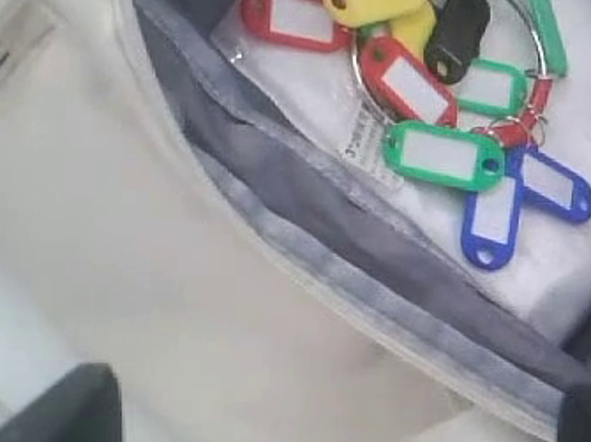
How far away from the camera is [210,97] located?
0.25 metres

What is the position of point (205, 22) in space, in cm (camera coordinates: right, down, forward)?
(-3.2, -7.0, 30.8)

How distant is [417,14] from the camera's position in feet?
1.14

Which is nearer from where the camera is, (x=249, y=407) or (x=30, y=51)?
(x=30, y=51)

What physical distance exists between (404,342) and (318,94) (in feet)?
0.40

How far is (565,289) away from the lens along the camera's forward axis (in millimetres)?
348

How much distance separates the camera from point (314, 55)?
0.34 meters

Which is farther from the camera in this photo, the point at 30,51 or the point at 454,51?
the point at 454,51

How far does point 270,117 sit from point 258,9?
7.5cm

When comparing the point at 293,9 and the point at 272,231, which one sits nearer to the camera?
the point at 272,231

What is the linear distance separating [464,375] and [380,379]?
0.06 meters

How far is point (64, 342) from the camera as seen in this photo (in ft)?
1.17

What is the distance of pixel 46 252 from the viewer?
290 mm

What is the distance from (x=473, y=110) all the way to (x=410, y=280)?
12.3 cm

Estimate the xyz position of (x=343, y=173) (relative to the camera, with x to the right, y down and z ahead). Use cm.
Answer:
(1.5, -1.5, 27.3)

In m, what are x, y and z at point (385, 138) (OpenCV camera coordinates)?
(0.035, -0.032, 0.335)

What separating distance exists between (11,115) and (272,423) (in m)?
0.14

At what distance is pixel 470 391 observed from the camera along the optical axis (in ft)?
0.81

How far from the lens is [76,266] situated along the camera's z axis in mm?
289

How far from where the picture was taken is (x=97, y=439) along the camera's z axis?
10.6cm

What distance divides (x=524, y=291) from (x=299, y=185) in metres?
0.13
